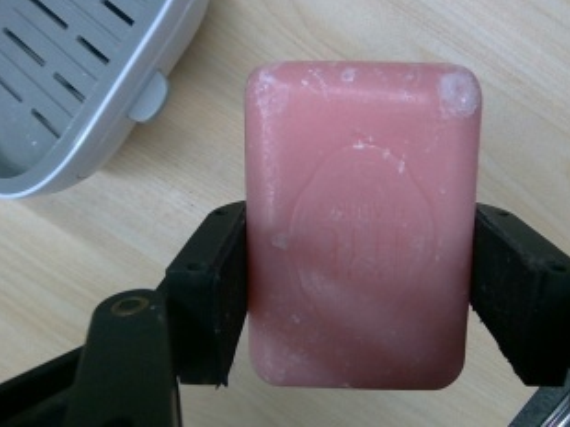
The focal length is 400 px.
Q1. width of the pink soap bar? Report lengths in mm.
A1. 49 millimetres

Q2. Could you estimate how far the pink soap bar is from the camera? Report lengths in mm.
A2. 84 millimetres

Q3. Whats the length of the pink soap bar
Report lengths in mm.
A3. 70 millimetres

